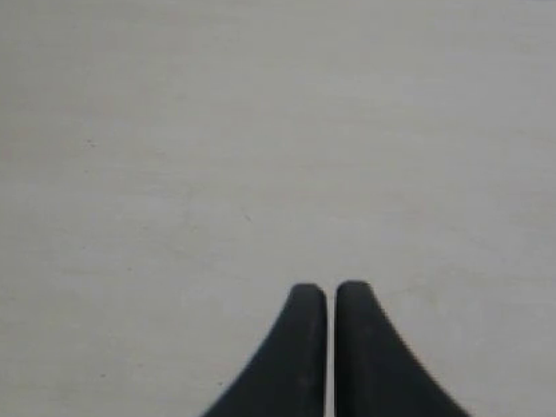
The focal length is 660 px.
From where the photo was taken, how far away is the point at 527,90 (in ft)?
1.605

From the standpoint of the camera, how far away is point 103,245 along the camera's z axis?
0.386m

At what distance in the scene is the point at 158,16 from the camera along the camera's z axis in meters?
0.605

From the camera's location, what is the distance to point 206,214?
40.1 centimetres

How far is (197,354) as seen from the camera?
328mm

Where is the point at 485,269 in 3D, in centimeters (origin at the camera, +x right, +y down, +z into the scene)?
(11.4, 3.3, 35.7)

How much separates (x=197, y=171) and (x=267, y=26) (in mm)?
212

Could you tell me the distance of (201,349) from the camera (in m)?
0.330

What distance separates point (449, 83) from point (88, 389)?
336 millimetres

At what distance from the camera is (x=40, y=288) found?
0.364m

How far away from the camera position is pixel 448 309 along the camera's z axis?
338 millimetres

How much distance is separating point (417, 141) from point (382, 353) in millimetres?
369

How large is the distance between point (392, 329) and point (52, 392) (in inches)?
10.17

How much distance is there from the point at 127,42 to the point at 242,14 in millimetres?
109

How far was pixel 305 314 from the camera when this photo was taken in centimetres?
10.4

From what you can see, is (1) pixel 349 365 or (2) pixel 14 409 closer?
(1) pixel 349 365

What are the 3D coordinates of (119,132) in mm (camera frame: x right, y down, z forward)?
(-109, -53, 468)

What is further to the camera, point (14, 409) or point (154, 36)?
point (154, 36)

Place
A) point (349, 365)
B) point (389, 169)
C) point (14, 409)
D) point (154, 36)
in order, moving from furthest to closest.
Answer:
point (154, 36) → point (389, 169) → point (14, 409) → point (349, 365)

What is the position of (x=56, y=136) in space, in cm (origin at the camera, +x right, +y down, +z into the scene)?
(-15.1, -5.0, 46.6)

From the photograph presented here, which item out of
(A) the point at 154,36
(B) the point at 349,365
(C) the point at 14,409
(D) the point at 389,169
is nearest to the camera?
(B) the point at 349,365

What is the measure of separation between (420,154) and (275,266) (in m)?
0.136

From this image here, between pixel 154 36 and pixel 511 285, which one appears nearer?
pixel 511 285
